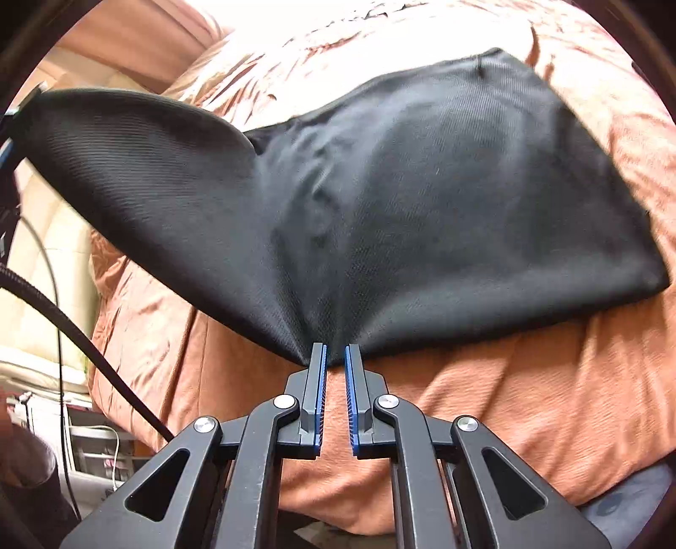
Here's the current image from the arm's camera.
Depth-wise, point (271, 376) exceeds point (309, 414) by 14 centimetres.
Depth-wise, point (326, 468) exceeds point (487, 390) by 4 centimetres.
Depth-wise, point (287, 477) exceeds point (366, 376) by 7 centimetres.
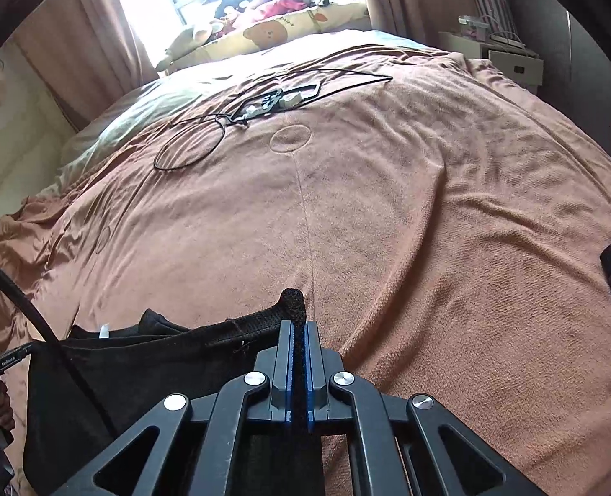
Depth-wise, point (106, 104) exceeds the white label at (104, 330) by 66 centimetres.
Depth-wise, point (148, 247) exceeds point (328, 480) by 22 centimetres.
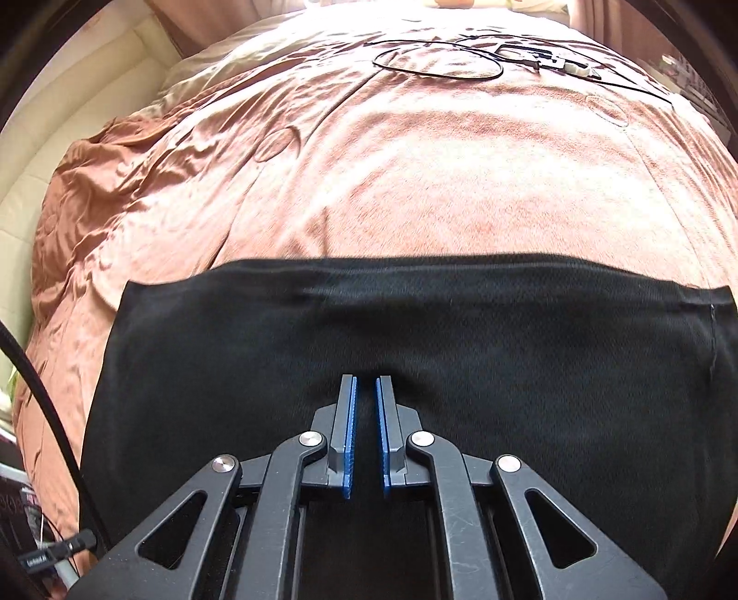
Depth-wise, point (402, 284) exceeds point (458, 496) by 10 centimetres.
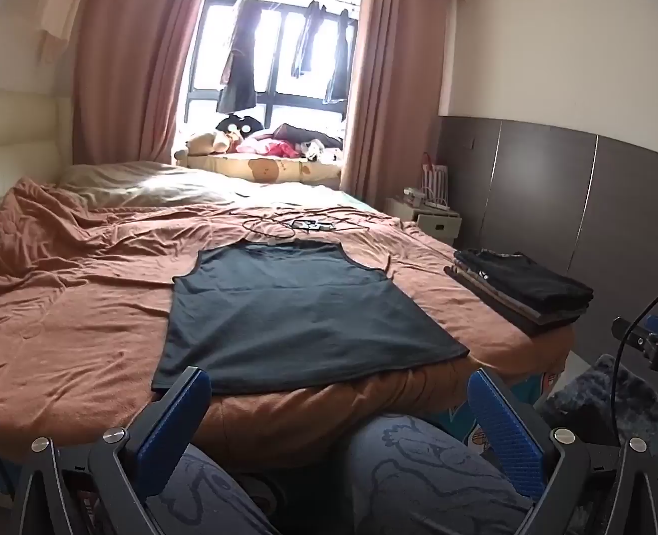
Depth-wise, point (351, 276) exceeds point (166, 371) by 39 centimetres.
